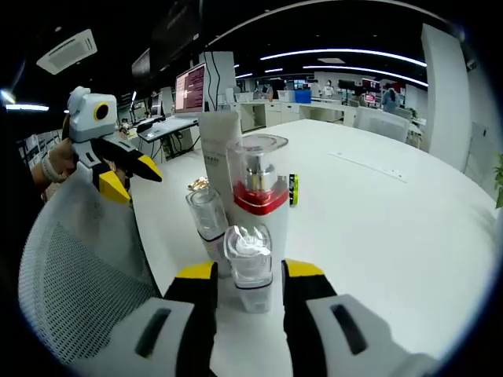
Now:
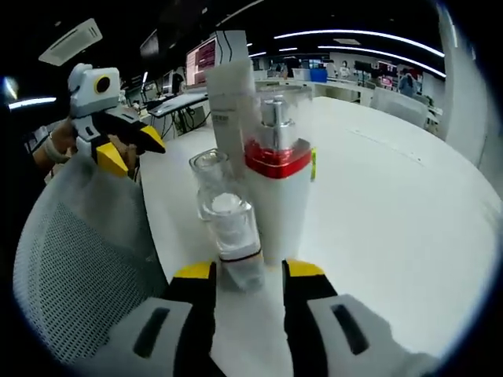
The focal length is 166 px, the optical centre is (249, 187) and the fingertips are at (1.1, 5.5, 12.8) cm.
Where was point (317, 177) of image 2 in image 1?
[298, 202]
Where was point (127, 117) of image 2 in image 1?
[124, 145]
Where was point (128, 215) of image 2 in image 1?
[122, 236]
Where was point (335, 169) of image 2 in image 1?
[316, 192]
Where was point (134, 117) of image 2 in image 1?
[130, 145]
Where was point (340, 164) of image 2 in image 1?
[322, 187]
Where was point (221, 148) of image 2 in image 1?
[212, 185]
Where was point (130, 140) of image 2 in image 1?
[126, 166]
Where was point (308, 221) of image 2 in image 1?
[292, 241]
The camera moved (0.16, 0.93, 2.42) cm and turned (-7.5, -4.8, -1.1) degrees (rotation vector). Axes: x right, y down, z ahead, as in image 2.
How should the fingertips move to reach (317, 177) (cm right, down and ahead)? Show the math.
In image 1: (298, 202)
Lens distortion: small
Without the rotation = (298, 202) rotated by (7.5, 4.8, 1.1) degrees = (313, 181)
Disparity in x = 313 - 317 = -4 px, too small to triangulate
Depth by eye ~ 27.5 cm
Right of the camera ~ 11.9 cm
Down from the camera ~ -1.9 cm
From the fingertips = (right, down, depth) - fingertips = (11.9, -1.9, 27.5) - (1.1, 5.5, 12.8) = (10.8, -7.4, 14.7) cm
Would the fingertips close on that exact spot? no
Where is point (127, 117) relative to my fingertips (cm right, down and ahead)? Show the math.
In image 1: (124, 145)
Lens distortion: too large to triangulate
Depth by eye ~ 17.2 cm
Right of the camera ~ -17.4 cm
Down from the camera ~ -10.1 cm
From the fingertips = (right, down, depth) - fingertips = (-17.4, -10.1, 17.2) - (1.1, 5.5, 12.8) = (-18.5, -15.6, 4.4) cm
Would the fingertips close on that exact spot? no
